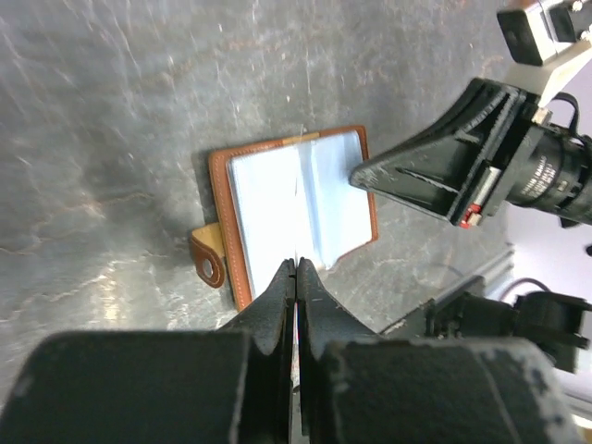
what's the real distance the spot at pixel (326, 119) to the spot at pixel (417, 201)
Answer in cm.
9.5 cm
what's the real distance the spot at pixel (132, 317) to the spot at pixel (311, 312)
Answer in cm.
13.2 cm
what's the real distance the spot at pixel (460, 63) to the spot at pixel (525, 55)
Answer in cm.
23.6 cm
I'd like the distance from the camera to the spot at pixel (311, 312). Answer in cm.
9.2 cm
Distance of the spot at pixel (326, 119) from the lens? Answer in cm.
28.1 cm
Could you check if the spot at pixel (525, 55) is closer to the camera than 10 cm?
no
